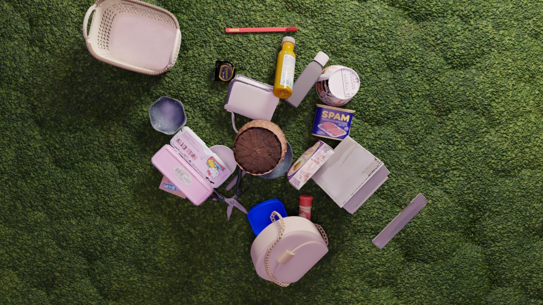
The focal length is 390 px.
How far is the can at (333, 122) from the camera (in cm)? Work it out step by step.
Edges: (314, 118), (350, 125)
Actual span parallel to the image plane ≈ 11.1 cm
Span in pixels = sqrt((350 - 314)^2 + (125 - 118)^2) = 37 px
Depth = focal length * actual span / span in pixels = 390 * 11.1 / 37 = 117.0 cm
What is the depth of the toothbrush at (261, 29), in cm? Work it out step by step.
Edges: (225, 30), (298, 29)
Actual span parallel to the image plane ≈ 21.4 cm
Span in pixels = sqrt((298 - 225)^2 + (30 - 29)^2) = 73 px
Depth = focal length * actual span / span in pixels = 390 * 21.4 / 73 = 114.3 cm
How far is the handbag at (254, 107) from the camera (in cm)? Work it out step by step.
Edges: (236, 74), (236, 133)
Actual span parallel to the image plane ≈ 17.3 cm
Span in pixels = 133 - 74 = 59 px
Depth = focal length * actual span / span in pixels = 390 * 17.3 / 59 = 114.4 cm
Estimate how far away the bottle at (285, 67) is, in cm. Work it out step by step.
Edges: (289, 36), (281, 98)
Actual span parallel to the image plane ≈ 17.8 cm
Span in pixels = sqrt((289 - 281)^2 + (98 - 36)^2) = 63 px
Depth = focal length * actual span / span in pixels = 390 * 17.8 / 63 = 110.2 cm
